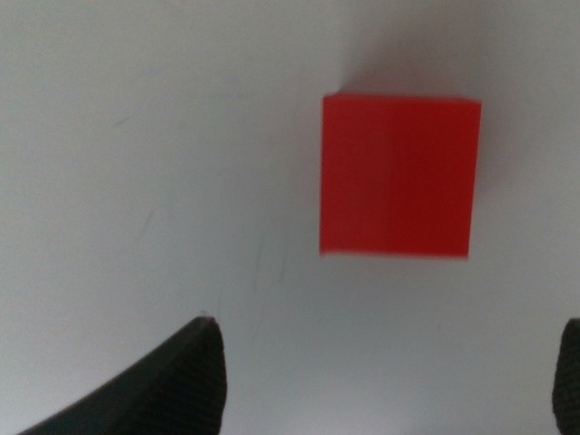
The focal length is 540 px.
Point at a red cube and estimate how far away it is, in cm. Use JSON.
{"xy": [398, 139], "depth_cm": 16.4}
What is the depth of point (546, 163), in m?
0.216
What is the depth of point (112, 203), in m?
0.227
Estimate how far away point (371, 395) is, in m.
0.247
